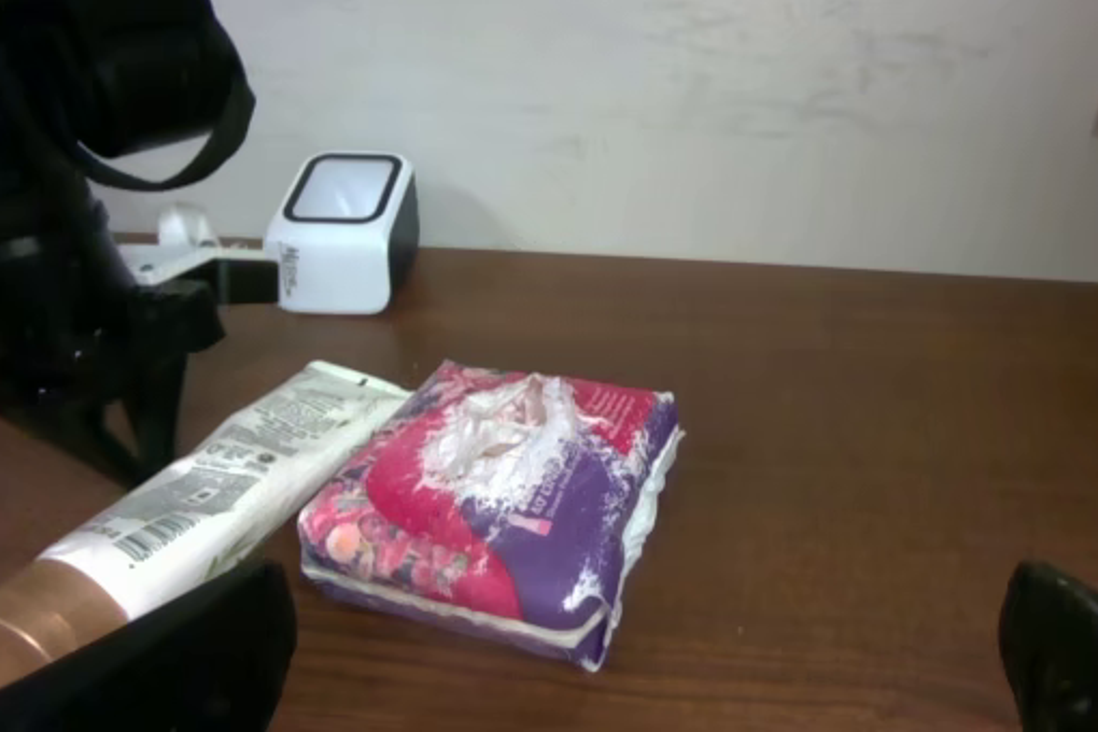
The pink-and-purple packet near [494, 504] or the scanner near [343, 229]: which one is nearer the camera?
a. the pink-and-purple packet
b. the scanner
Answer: a.
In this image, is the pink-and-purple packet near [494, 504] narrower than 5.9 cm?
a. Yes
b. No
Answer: b.
